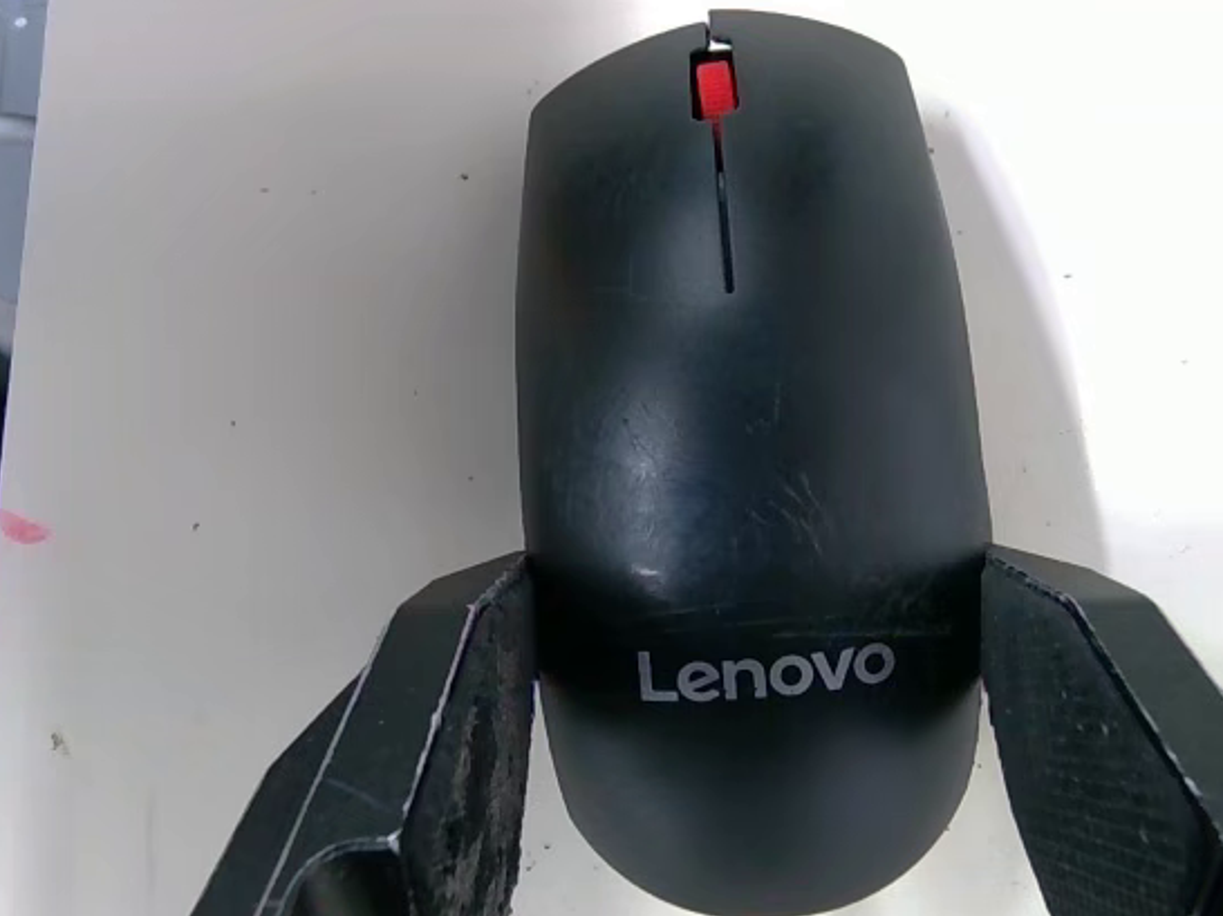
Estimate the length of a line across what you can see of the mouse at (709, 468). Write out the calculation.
True span ~ 5.2 cm
Edges: (519, 487), (976, 442)
Span in the image = sqrt((976 - 519)**2 + (487 - 442)**2) = 459 px
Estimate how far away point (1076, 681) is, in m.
0.07
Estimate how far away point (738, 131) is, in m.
0.10
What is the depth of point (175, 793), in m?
0.12
